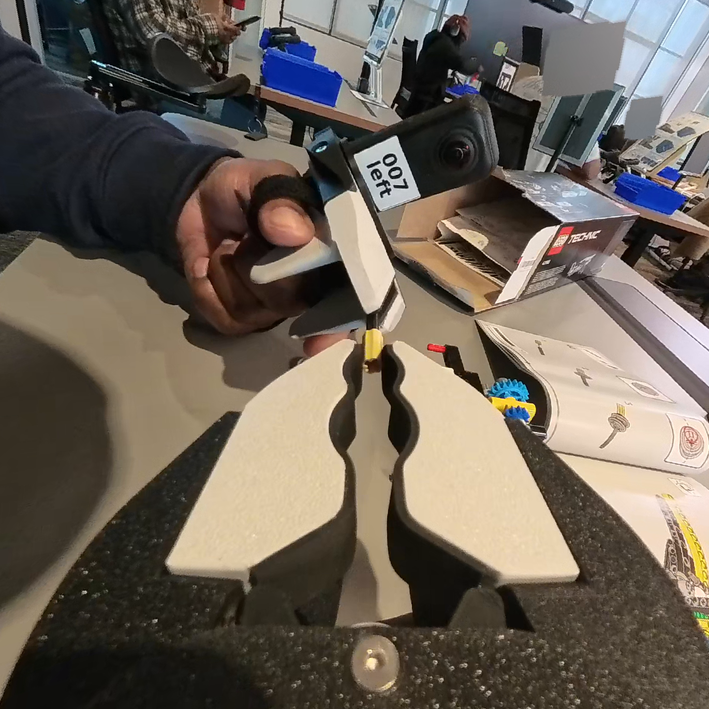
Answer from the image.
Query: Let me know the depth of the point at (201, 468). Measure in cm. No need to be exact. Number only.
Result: 8
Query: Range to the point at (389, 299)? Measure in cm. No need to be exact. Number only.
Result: 17
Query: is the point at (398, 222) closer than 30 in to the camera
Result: Yes.
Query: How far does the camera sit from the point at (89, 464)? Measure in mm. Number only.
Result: 187
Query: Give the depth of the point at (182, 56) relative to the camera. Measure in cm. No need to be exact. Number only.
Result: 54
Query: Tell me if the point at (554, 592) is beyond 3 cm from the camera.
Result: Yes.
